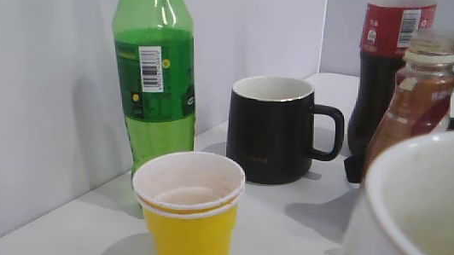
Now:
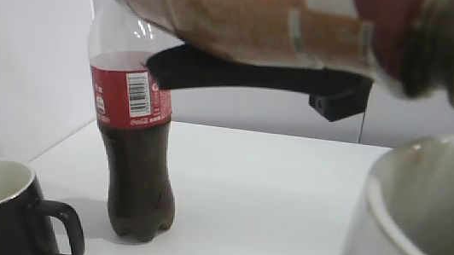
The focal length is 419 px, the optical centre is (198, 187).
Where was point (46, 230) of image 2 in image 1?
[311, 129]
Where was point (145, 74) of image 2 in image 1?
[419, 11]
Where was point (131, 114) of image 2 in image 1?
[399, 45]
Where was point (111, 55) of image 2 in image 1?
out of view
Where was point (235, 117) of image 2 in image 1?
hidden
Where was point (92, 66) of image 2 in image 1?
[372, 4]
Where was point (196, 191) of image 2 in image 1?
hidden
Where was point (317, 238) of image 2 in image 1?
out of view
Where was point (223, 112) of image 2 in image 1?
hidden
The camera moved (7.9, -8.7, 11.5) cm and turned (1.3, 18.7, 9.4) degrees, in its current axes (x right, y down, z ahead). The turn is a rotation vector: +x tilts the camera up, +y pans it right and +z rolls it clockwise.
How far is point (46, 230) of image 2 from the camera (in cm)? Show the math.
Match in image 1: (311, 129)
Lens distortion: small
With the camera's turn undone = (311, 129) rotated by (-1.3, -18.7, -9.4) degrees = (162, 134)
Shift in x = 162 - 46 = 116 px
Pixels from centre = 162 - 198 = -36 px
Depth = (focal length · move right - pixels from centre · move ahead) / shift = (419 · 7.9 - (-36) · 11.5) / 116 = (3310.1 - (-414)) / 116 = 3724.1 / 116 = 32.1 cm
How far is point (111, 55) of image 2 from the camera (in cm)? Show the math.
Match in image 1: out of view, so can't triangulate
Depth ≈ 31.9 cm
